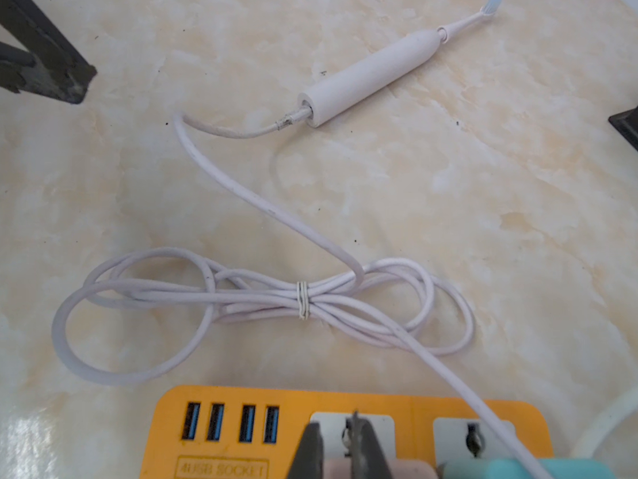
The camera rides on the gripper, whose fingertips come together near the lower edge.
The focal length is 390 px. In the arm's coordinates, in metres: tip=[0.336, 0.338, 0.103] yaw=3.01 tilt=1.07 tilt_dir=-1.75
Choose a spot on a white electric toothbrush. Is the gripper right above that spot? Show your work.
White electric toothbrush: at (369, 69)
Spot straight below the gripper: (318, 476)
Error right in the picture: about 0.028 m
Error up in the picture: about 0.238 m
Picture right, in the arm's axes = (cos(yaw), sin(yaw)) = (cos(3.01), sin(3.01)) = (-0.991, 0.131)
Picture up, in the arm's axes = (-sin(yaw), cos(yaw)) = (-0.131, -0.991)
Move = error right * picture right + error up * picture up = 0.028 * (-0.991, 0.131) + 0.238 * (-0.131, -0.991) = (-0.059, -0.232) m
Target = tip + move = (0.336, 0.338) + (-0.059, -0.232) = (0.277, 0.106) m
Length of the move = sqrt((-0.059)^2 + (-0.232)^2) = 0.239 m
Lined up (within 0.02 m)? 0.239 >= 0.02, so no
